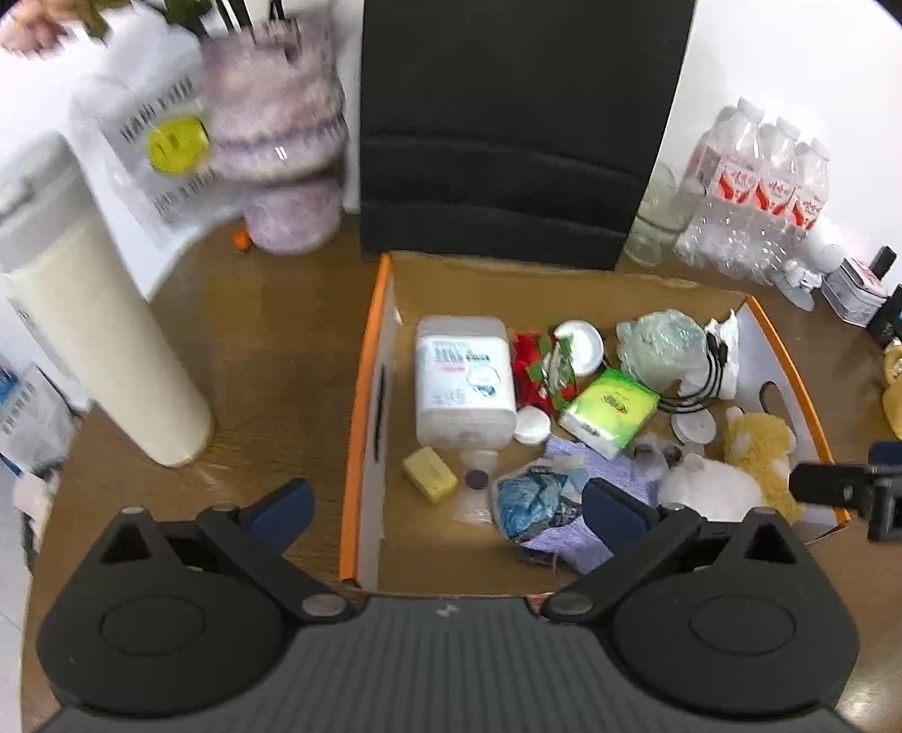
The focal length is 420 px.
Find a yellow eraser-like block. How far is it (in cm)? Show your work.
Pixel: (430, 474)
Edge pixels: (411, 453), (448, 495)
Apparent size = √((448 - 411)² + (495 - 453)²) = 56 px
Physical size ≈ 3.6 cm
Distance from the camera = focal length × physical size / apparent size = 420 × 3.6 / 56 = 27.0 cm
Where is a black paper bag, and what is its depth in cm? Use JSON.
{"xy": [519, 124], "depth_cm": 29.6}
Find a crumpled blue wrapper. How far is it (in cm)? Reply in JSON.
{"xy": [533, 499], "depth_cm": 23.3}
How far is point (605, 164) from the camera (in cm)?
30.9
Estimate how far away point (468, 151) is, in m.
0.319
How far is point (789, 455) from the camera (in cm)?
24.1
